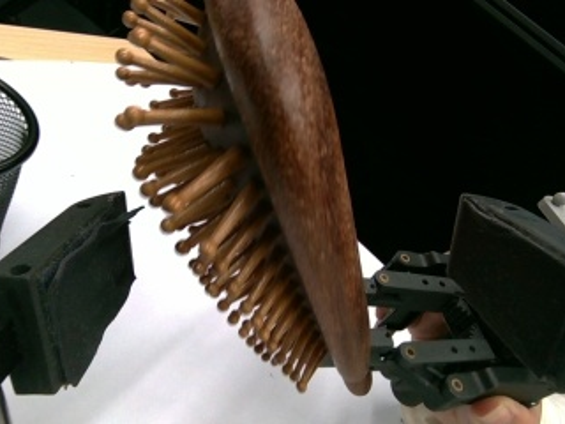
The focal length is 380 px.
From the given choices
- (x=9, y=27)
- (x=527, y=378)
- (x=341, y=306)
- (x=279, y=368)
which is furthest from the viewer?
(x=9, y=27)

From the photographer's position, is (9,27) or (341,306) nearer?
(341,306)

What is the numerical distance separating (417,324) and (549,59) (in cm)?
94.3

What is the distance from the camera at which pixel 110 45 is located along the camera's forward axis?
0.530 m

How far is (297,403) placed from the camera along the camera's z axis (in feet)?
0.981

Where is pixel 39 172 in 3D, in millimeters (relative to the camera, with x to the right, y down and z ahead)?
(-193, -32, 294)

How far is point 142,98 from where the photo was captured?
1.491 feet

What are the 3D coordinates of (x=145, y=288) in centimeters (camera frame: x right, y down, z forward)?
(-10.3, 5.8, 28.4)

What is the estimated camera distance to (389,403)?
1.190ft

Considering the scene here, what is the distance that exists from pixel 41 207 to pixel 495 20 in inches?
41.58

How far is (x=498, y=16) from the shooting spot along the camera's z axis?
3.016ft

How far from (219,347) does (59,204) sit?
0.165 m

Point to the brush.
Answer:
[290, 151]

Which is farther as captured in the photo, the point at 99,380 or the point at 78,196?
the point at 78,196

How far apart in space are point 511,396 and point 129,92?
45.3cm

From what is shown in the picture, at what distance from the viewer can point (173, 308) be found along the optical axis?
0.288m

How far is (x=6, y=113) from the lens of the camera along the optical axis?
197mm

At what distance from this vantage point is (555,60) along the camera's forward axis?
882 mm
